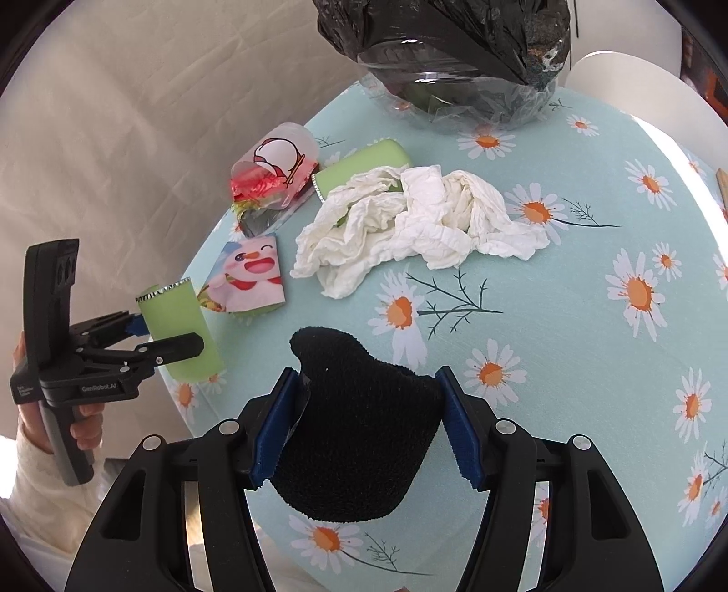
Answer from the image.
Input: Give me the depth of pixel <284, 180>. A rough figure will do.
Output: 23 cm.
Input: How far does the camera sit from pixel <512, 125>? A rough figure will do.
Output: 21 cm.
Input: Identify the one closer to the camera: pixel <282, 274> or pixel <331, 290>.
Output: Pixel <331, 290>.
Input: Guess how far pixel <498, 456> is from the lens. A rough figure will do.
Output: 7 cm.
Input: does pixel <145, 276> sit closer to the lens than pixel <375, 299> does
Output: No.
